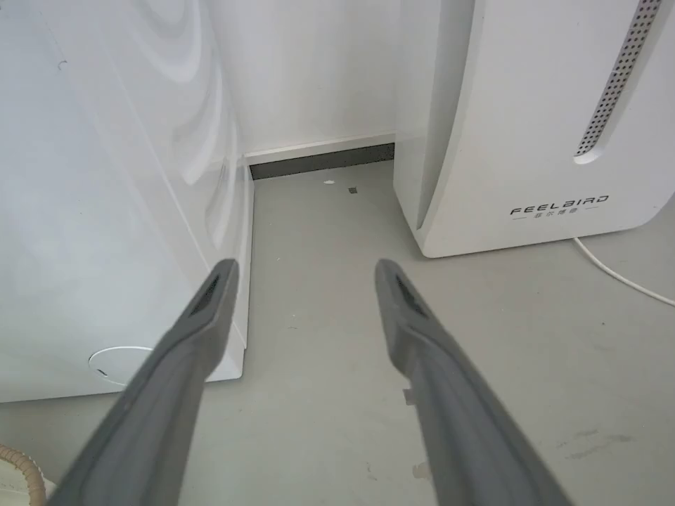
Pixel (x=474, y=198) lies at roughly 0.501 m from the camera.
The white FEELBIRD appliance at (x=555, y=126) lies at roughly 0.427 m from the camera.
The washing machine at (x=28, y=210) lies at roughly 0.223 m from the camera.
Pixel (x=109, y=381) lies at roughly 0.417 m from the camera.
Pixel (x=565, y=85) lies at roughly 0.390 m from the camera.
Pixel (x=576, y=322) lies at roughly 0.514 m from the camera.
